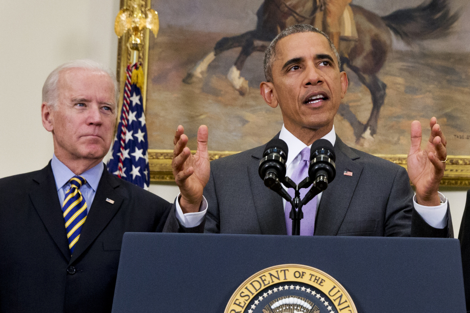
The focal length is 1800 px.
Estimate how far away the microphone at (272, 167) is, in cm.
333.1
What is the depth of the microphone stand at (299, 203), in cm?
333.6
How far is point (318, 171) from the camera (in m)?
3.32
